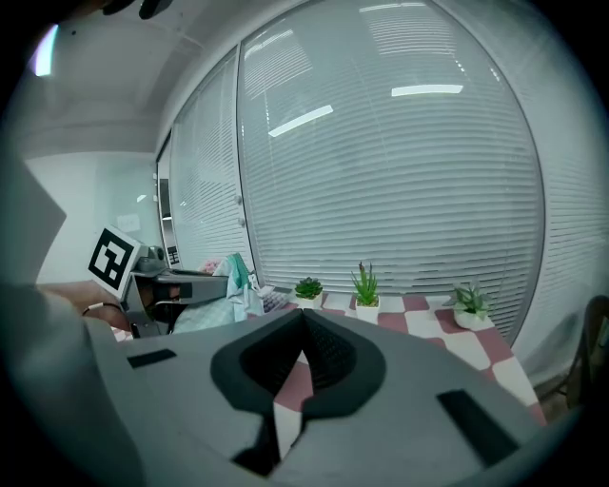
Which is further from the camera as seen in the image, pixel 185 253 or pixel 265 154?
pixel 185 253

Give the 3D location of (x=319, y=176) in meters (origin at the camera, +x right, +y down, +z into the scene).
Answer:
(0.044, -0.201, 0.427)

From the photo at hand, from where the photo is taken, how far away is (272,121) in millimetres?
459

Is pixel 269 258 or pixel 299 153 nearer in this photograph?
pixel 299 153

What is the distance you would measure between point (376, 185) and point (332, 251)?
0.779 ft

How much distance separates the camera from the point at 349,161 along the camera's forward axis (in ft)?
1.233

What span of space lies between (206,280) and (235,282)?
36 millimetres

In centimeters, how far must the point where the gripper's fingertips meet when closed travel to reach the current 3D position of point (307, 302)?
26.4

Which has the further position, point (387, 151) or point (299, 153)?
point (299, 153)

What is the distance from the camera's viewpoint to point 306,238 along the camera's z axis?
488mm

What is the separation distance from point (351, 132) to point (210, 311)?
51.7 cm

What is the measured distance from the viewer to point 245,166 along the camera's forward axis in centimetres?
55.5

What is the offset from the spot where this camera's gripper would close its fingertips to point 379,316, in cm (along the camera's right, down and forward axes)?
(18.0, 12.4, 18.5)

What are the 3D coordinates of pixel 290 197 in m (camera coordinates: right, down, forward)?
(-0.051, -0.151, 0.487)

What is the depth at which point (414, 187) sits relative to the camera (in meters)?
0.312

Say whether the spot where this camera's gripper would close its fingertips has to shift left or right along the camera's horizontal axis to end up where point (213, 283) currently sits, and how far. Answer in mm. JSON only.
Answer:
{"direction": "left", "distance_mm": 104}

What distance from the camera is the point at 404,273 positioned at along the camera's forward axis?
36.4 centimetres

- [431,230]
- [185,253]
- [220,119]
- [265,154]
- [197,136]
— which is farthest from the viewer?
[185,253]

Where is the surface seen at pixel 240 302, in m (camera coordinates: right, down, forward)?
(-0.079, 0.076, 0.159)

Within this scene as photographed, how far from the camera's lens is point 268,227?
55.5 cm

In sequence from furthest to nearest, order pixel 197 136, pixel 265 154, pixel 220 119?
1. pixel 197 136
2. pixel 220 119
3. pixel 265 154

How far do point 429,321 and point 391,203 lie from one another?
30.4 cm

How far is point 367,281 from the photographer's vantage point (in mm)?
291

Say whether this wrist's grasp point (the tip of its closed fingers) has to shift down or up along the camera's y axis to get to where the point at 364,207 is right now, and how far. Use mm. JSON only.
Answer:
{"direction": "up", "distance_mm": 146}

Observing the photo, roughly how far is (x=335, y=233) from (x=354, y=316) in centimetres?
24.1

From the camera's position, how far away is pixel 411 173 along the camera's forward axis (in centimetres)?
30.8

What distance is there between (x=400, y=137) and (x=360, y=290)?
41.2 cm
